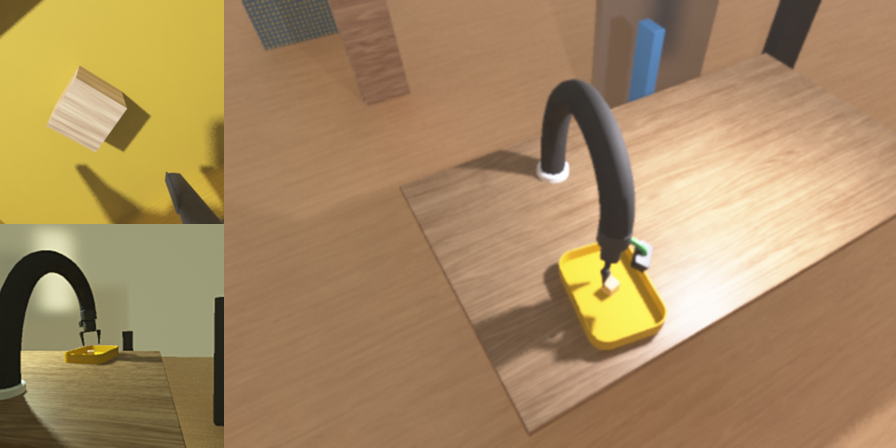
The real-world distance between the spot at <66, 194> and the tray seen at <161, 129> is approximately 3.2 inches.
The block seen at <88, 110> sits 4.7 inches from the camera.
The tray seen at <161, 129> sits 6.3 inches from the camera.
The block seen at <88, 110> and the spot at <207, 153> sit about 3.8 inches from each other.
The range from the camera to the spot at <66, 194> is 6.9 inches.
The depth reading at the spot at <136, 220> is 7.0 inches.
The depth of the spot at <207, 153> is 6.6 inches.
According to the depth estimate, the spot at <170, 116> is 6.2 inches from the camera.
